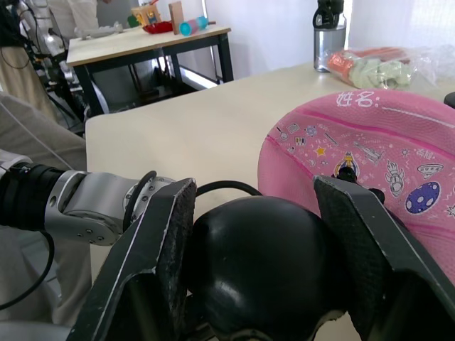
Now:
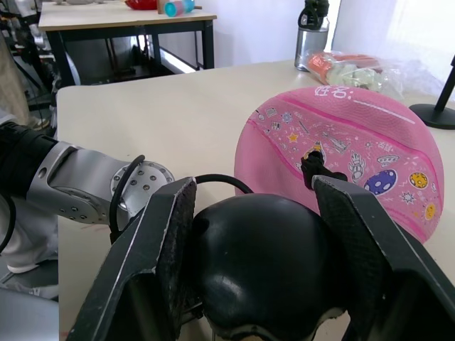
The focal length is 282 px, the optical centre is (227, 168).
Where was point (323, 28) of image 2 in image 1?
[340, 26]
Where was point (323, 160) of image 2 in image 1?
[356, 174]
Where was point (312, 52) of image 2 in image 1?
[331, 51]
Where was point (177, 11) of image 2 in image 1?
[192, 29]
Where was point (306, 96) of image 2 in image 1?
[328, 108]
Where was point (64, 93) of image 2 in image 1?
[92, 124]
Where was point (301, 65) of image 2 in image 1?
[320, 66]
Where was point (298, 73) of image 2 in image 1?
[318, 75]
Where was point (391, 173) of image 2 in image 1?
[434, 186]
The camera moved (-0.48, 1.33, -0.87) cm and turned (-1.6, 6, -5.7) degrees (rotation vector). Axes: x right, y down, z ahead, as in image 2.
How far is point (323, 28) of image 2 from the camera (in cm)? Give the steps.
Match in image 1: (340, 26)
Lens distortion: small
With the camera's turn undone = (340, 26) rotated by (1.6, -6, 5.7) degrees = (322, 32)
Disparity in y = 32 - 28 = 4 px, too small to triangulate
Depth ≈ 72.7 cm
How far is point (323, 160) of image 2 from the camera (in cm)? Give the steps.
Match in image 1: (356, 174)
Lens distortion: small
With the camera's turn undone = (356, 174) rotated by (1.6, -6, 5.7) degrees = (321, 177)
Disparity in y = 177 - 160 = 17 px
Pixels from centre = 177 - 168 = 9 px
Depth = (focal length · move down - pixels from centre · move ahead) / disparity = (282 · 1.33 - 9 · (-0.87)) / 17 = (375.06 - (-7.83)) / 17 = 382.89 / 17 = 22.5 cm
